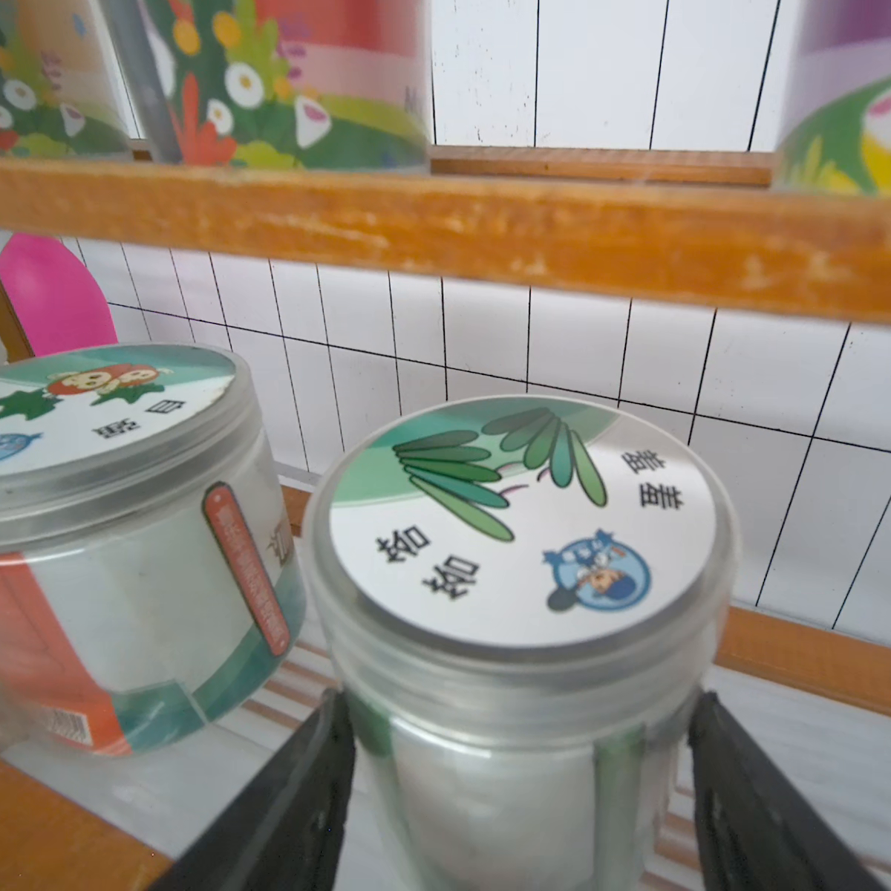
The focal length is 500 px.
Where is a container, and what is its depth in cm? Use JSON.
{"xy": [522, 530], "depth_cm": 9.3}
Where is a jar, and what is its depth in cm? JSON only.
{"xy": [280, 85], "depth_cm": 7.9}
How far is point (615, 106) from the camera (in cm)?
30.9
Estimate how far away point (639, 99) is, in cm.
30.3
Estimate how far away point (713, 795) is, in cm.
8.5
